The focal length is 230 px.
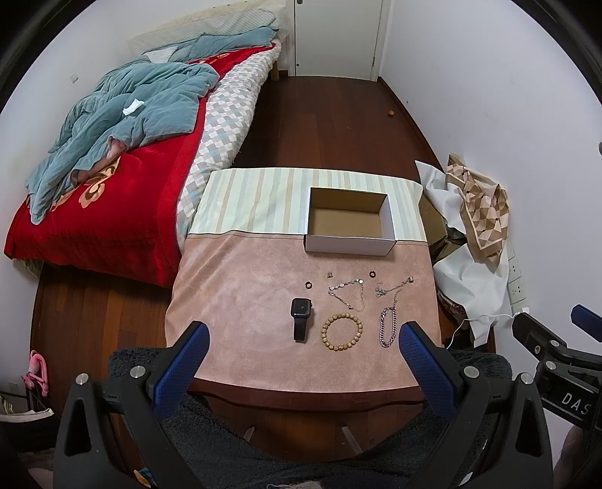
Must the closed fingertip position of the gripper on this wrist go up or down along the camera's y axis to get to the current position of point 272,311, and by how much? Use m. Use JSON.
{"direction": "down", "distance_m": 0.074}

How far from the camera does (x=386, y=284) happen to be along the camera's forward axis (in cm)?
45.7

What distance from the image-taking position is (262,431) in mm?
660

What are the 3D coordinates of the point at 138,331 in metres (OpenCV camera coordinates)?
(-0.734, 0.342, 0.795)

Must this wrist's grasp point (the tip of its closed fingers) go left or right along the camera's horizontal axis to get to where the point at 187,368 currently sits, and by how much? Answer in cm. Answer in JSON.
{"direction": "left", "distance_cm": 5.0}

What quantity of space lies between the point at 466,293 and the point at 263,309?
0.75m

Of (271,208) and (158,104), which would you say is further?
(158,104)

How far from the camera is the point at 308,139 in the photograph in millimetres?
1328

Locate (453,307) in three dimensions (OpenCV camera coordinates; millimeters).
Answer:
(586, 202, 747)

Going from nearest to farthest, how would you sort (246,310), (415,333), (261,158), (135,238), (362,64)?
(415,333), (246,310), (135,238), (261,158), (362,64)

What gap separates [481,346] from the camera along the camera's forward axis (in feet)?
2.47

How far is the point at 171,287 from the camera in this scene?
26.94 inches

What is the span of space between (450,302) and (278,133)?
4.465 feet

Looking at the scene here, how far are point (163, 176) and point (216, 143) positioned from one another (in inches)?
8.29

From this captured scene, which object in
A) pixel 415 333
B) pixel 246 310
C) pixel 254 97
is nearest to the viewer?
pixel 415 333

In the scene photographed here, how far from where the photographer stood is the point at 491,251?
2.207 ft

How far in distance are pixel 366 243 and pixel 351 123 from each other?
136.5 centimetres

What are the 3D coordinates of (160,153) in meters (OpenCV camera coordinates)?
(-0.441, -0.316, 0.566)

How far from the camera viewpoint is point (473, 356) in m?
0.38

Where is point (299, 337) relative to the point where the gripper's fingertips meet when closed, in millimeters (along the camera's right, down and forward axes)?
(-6, 111, 261)

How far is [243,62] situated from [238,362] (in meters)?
1.52

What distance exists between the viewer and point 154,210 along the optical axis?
0.47 meters

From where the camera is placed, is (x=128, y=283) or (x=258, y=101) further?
(x=258, y=101)

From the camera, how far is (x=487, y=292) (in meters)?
0.69

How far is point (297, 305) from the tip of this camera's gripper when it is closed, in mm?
269

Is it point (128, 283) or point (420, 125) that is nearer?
point (128, 283)

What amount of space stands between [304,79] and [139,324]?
241.1 cm
